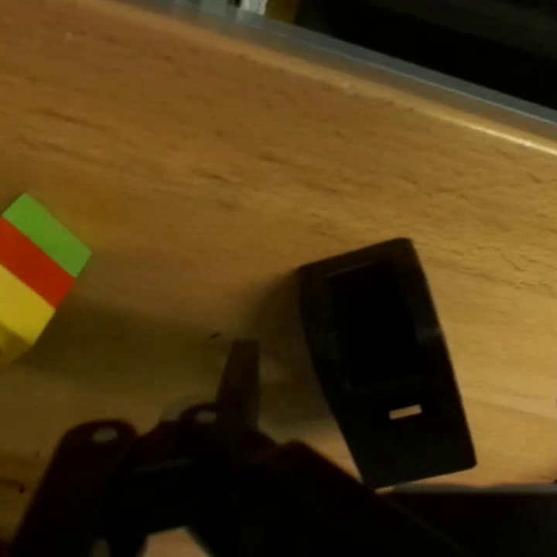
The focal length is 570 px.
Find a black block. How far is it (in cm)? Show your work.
Location: (387, 391)
Endpoints: (320, 386), (447, 349)
Size in pixels = √((447 - 320)² + (386 - 349)²) = 132 px
Real size ≈ 4.5 cm
Depth = focal length × real size / size in pixels = 570 × 4.5 / 132 = 19.4 cm
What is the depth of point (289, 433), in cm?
26.4
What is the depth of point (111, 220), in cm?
20.3
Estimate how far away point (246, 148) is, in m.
0.19
